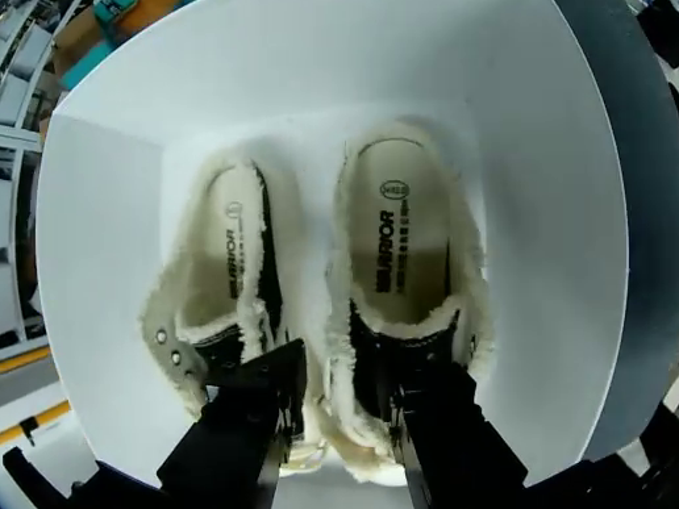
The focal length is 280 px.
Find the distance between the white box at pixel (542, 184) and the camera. 10.0 cm
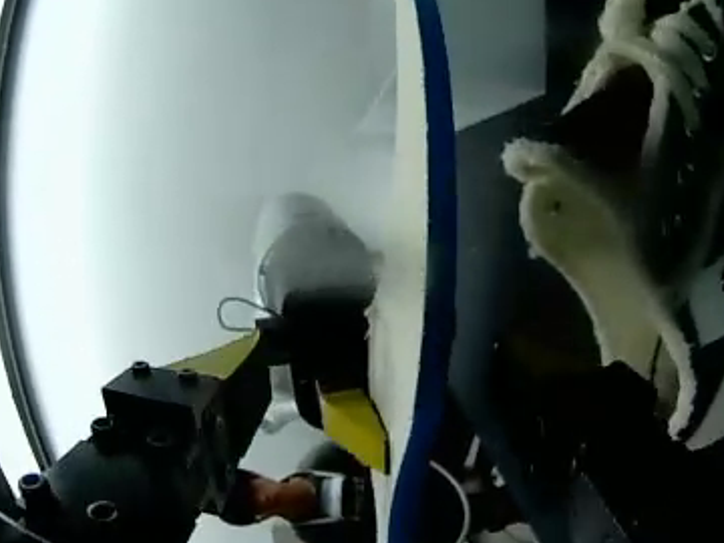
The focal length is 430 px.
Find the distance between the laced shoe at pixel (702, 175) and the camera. 10.5 cm
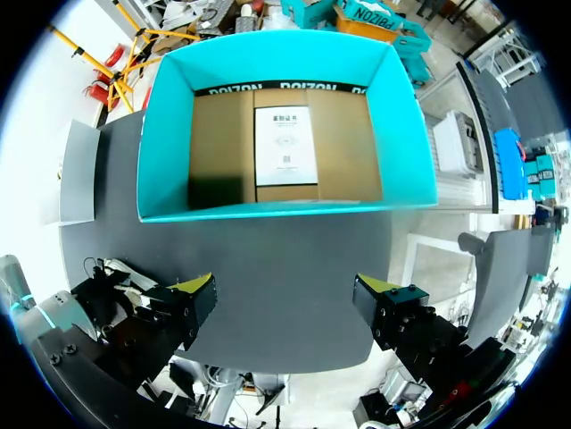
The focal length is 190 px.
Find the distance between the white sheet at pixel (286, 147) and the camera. 34.6 cm
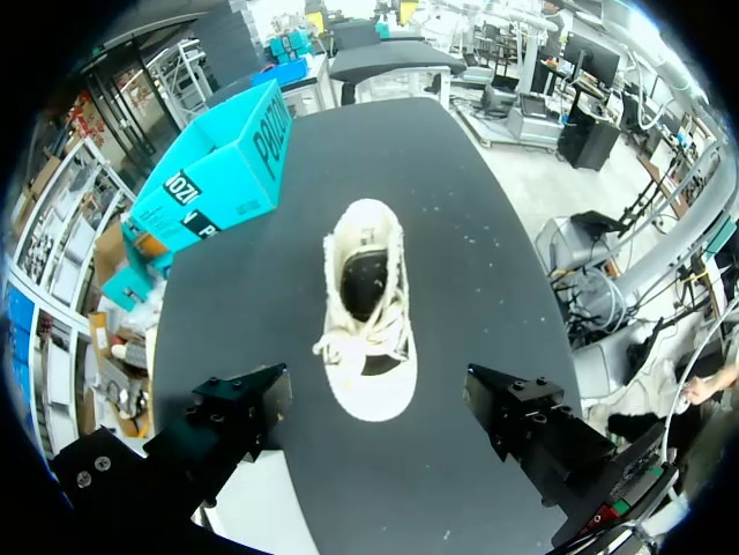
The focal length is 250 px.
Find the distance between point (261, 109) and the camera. 34.3 cm
